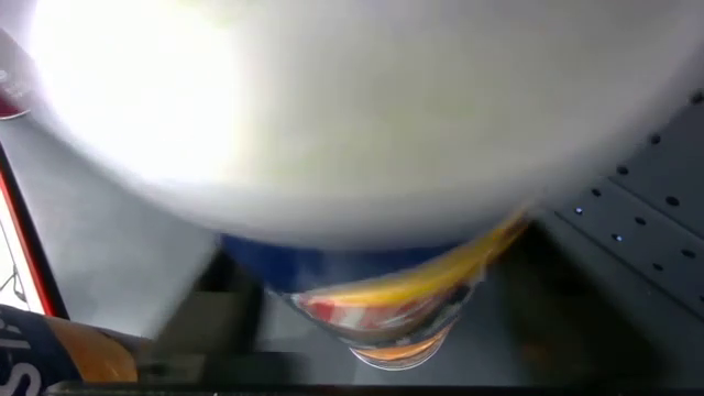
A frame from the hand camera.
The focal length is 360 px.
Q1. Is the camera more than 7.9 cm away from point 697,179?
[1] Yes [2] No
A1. [1] Yes

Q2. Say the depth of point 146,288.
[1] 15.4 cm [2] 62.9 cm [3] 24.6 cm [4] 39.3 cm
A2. [3] 24.6 cm

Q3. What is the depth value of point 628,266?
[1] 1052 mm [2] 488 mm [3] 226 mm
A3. [3] 226 mm

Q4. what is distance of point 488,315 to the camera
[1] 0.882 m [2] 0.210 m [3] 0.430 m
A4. [2] 0.210 m

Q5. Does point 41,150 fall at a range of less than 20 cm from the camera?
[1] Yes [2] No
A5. [2] No

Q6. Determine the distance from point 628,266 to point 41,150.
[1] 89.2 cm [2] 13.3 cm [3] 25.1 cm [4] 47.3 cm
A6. [4] 47.3 cm

